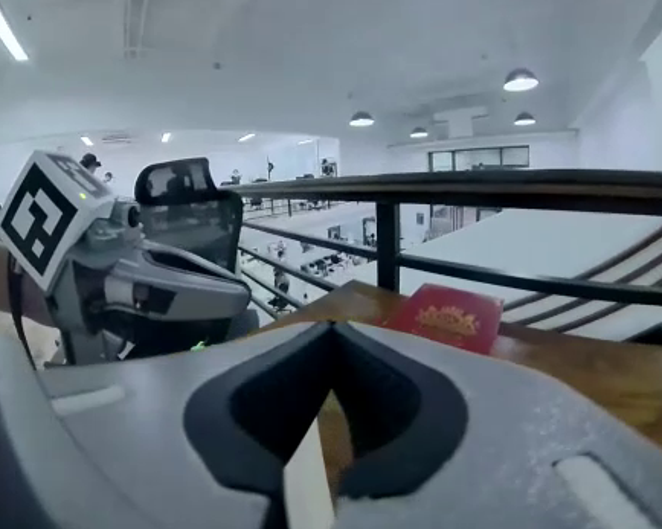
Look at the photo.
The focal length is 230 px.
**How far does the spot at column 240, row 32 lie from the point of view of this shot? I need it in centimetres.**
Approximately 206.5 centimetres.

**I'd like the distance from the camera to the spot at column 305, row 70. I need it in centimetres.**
311.2 centimetres or so.

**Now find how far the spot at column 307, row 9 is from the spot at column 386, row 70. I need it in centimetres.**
Close to 191.4 centimetres.

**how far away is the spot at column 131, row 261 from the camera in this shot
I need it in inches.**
That's 5.4 inches.

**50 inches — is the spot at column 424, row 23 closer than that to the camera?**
No

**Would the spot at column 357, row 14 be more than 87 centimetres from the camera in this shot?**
Yes

